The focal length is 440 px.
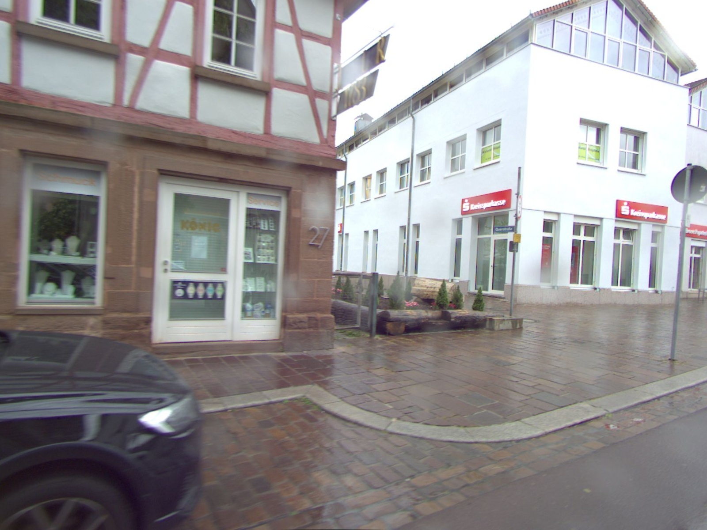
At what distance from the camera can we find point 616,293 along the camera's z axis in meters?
17.7

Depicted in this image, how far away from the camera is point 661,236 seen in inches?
734

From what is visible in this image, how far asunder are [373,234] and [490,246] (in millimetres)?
10611

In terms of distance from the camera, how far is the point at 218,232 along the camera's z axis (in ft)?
20.8

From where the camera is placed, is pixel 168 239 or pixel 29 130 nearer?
pixel 29 130

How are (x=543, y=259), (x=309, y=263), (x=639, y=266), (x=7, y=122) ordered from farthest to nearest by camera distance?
(x=639, y=266)
(x=543, y=259)
(x=309, y=263)
(x=7, y=122)

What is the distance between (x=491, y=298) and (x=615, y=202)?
604 cm

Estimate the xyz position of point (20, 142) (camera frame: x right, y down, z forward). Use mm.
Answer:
(-3794, -1342, 4813)

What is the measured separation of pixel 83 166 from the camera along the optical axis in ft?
17.3

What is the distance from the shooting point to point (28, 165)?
16.4ft

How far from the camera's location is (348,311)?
8.97 m

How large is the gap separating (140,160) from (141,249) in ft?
3.56

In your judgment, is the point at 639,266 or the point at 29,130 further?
the point at 639,266

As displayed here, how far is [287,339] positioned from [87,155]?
347 cm

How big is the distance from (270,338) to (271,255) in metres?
1.23

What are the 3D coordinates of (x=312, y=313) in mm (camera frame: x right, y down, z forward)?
(-632, 715, 6660)

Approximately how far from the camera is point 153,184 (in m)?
5.66

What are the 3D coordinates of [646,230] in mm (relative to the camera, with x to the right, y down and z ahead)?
(12298, -1376, 18837)

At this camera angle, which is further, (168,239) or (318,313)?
(318,313)

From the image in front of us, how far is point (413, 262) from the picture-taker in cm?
2284

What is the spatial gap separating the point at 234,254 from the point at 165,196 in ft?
3.90

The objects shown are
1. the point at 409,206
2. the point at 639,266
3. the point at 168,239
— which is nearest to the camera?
the point at 168,239

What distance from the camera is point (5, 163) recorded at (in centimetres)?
475
